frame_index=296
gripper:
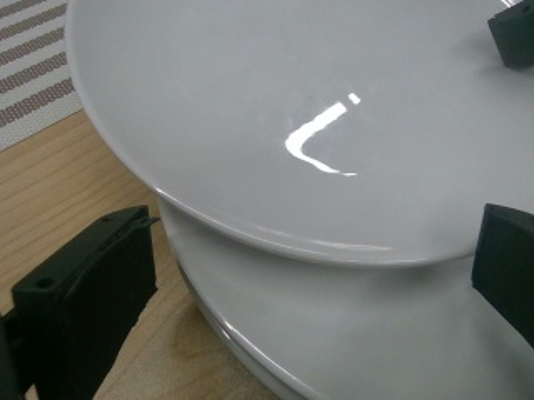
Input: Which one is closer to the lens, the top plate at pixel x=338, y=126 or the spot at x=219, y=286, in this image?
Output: The spot at x=219, y=286.
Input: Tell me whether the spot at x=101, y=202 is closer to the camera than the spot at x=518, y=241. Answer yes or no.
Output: No.
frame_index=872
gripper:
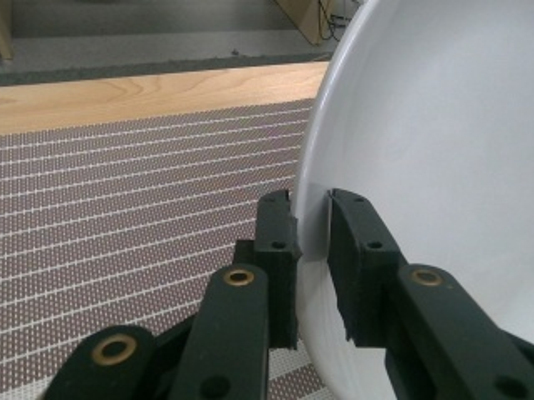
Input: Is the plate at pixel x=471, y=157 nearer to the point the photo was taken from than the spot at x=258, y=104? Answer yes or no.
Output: Yes.
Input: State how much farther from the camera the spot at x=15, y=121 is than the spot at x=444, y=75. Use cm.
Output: 10.6 cm.
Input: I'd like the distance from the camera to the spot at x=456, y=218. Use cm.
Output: 15.0 cm.
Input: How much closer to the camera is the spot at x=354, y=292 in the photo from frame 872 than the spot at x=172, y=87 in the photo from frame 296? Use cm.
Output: 3.8 cm.
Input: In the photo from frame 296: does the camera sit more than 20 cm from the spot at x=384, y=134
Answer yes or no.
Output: No.
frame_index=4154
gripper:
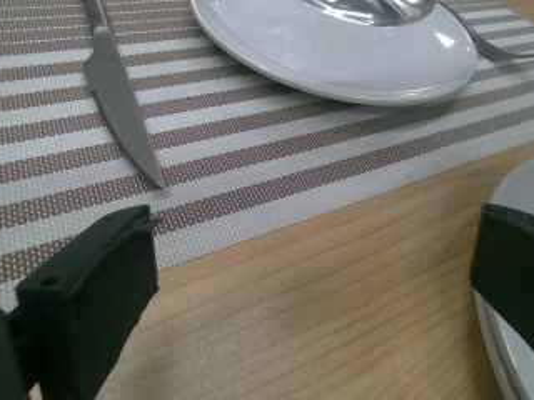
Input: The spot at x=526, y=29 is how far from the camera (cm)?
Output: 33.7 cm.
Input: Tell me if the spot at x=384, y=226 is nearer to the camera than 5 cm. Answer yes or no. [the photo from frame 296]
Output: No.
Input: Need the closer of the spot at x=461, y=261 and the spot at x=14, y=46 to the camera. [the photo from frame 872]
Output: The spot at x=461, y=261.
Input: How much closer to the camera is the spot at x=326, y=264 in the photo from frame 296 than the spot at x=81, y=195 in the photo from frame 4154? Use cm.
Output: 6.3 cm.
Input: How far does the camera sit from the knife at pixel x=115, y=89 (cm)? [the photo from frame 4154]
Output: 18.5 cm.
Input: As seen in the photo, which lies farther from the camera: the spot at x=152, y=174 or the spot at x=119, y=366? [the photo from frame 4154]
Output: The spot at x=152, y=174.
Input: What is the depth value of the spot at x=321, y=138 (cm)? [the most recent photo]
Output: 19.4 cm.
